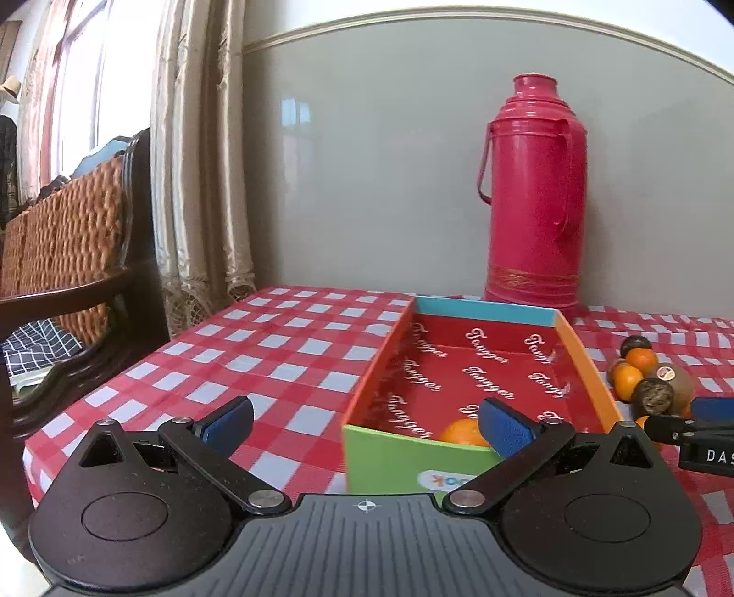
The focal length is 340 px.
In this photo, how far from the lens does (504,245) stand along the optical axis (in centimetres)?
43.7

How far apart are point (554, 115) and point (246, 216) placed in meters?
0.573

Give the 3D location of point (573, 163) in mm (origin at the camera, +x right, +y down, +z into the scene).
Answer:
(241, -179, 317)

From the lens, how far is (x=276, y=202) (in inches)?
26.11

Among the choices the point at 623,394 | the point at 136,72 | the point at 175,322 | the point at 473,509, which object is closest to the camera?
the point at 473,509

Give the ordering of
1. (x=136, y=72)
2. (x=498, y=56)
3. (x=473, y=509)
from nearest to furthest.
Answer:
(x=473, y=509) < (x=498, y=56) < (x=136, y=72)

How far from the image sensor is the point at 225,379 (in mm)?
326

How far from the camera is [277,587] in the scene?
0.124 ft

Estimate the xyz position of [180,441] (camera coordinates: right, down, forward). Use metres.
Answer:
(-0.050, 0.033, 0.078)

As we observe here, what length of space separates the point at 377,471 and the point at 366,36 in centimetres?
69.7

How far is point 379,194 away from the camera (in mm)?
598

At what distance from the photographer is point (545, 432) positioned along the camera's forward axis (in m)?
0.085

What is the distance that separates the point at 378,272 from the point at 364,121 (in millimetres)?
290

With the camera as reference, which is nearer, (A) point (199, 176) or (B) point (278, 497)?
(B) point (278, 497)

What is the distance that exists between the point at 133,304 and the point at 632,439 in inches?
31.96

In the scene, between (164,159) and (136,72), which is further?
(136,72)

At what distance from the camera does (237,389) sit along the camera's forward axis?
31.0 centimetres

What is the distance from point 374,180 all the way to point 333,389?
0.425m

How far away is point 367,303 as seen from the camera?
0.546 metres

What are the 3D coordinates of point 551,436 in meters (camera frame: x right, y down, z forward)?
(0.052, 0.034, 0.083)

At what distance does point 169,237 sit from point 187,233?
1.91 inches

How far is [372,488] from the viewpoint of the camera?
183 mm

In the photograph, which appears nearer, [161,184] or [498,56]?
[498,56]
